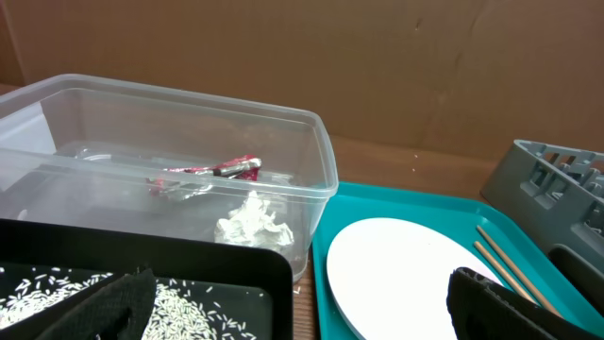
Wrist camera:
Should you shift left or right to be lined up with the teal serving tray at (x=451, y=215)? right
Looking down the gripper's axis, how far ahead of the tips is the teal serving tray, in centimeters? 30.4
